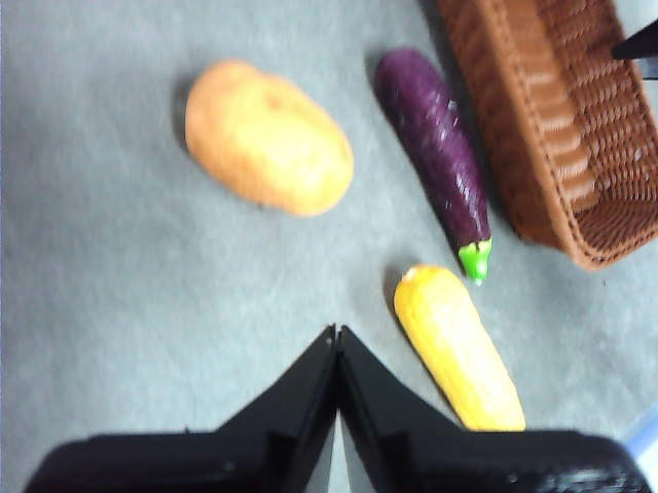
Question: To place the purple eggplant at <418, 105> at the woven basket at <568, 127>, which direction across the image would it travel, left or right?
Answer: right

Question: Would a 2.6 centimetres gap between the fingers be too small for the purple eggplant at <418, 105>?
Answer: yes

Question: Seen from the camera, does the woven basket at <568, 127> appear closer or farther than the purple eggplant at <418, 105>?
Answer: farther

